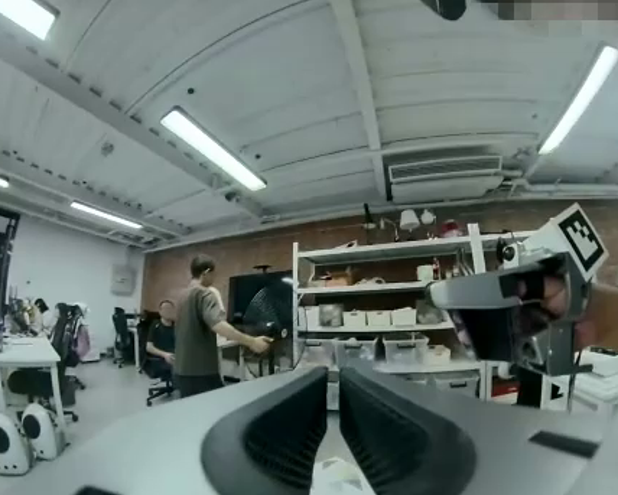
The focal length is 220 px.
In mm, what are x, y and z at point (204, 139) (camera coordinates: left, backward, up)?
(835, -1584, 861)

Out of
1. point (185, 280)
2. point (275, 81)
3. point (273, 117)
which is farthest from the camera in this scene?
point (185, 280)

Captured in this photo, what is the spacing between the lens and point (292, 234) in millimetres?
3400

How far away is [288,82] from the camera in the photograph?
1.527 meters

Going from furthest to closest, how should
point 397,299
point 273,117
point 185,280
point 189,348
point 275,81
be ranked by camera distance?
point 185,280
point 397,299
point 273,117
point 275,81
point 189,348

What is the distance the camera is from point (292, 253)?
330.8cm

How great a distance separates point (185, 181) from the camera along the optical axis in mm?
2799

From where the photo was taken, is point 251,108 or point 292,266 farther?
point 292,266

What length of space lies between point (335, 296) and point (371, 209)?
131.5 centimetres

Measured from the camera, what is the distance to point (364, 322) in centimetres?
212.5

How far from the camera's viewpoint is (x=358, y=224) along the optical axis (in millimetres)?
3031

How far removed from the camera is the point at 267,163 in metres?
2.574

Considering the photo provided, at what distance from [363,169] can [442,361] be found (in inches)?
92.17

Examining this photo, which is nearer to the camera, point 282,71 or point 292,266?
point 282,71

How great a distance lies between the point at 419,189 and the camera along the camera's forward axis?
2.408 meters

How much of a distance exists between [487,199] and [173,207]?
4793mm

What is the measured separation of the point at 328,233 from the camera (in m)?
3.173

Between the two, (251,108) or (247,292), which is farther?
(247,292)

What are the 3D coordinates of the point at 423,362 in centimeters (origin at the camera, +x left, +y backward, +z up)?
(-111.8, -179.6, -113.6)

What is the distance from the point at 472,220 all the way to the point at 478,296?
304.3cm

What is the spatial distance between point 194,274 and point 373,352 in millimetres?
1747

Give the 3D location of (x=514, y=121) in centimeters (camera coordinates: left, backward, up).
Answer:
(-202.9, -149.8, 133.4)

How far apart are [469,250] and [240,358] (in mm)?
3451
